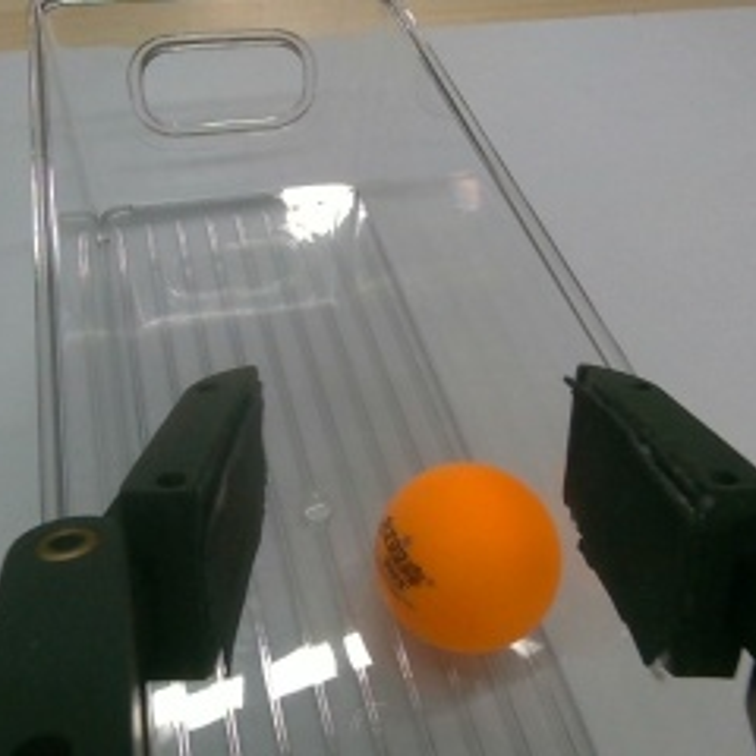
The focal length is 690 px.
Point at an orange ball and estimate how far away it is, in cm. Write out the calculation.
Location: (467, 559)
Edges: (467, 464), (467, 650)
Size in pixels = 650 - 464 = 186 px
True size ≈ 3.9 cm
Depth = focal length × true size / size in pixels = 690 × 3.9 / 186 = 14.5 cm
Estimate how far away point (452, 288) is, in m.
0.230
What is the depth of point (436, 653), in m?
0.164
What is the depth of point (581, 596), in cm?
17.3
